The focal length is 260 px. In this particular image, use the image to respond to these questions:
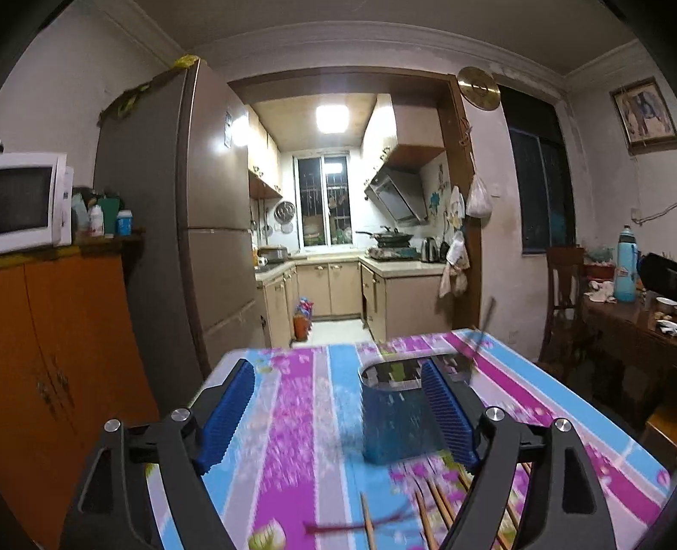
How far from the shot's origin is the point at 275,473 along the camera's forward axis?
279mm

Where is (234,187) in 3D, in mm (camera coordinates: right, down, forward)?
(-465, -398, 1078)

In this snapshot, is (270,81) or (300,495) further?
(270,81)

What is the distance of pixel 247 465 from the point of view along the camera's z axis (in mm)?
292

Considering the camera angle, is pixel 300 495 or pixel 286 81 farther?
pixel 286 81

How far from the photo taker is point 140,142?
0.713m

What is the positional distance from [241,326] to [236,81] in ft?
4.964

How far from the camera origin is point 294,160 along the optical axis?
11.424ft

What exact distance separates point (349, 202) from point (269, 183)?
1.339 metres

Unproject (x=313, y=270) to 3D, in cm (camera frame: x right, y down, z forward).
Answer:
(-30.1, -5.0, 320.7)

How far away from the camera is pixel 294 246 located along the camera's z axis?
140.42 inches

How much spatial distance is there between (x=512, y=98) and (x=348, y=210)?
2.654 metres

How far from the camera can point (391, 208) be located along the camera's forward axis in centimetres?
277.4

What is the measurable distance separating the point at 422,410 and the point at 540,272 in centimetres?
183.4

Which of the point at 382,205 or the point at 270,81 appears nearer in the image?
the point at 270,81

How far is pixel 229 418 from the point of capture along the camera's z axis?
0.268 ft

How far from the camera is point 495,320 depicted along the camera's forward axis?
1503 millimetres

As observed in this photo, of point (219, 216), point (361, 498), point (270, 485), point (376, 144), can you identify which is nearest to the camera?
point (361, 498)

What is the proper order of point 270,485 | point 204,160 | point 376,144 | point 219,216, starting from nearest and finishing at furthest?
point 270,485 → point 204,160 → point 219,216 → point 376,144

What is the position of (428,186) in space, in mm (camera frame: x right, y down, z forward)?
(794, -790, 2146)

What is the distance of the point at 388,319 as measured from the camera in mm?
1775

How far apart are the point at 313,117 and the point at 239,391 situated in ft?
9.533

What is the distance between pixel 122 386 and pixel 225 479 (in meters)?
0.647
